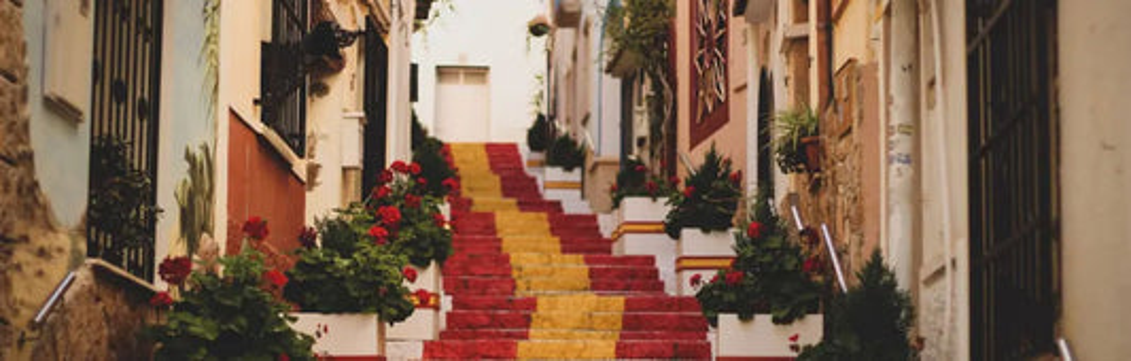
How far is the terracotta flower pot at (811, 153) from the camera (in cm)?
1173.8
